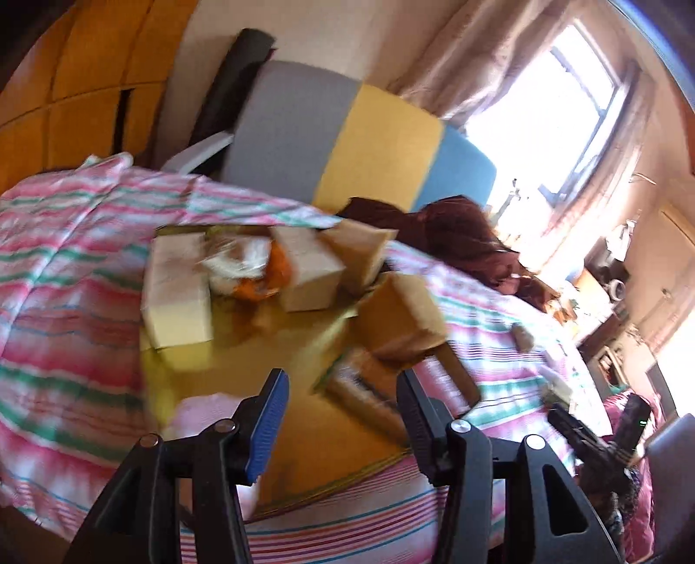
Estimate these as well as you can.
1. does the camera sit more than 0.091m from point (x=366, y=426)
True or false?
True.
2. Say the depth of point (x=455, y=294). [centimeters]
49.0cm.
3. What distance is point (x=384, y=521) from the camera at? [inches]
6.4in.
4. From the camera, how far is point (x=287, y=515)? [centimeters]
14.4cm.
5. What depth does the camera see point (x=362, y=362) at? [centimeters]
24.0cm.
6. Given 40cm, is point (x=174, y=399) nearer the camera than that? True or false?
True.
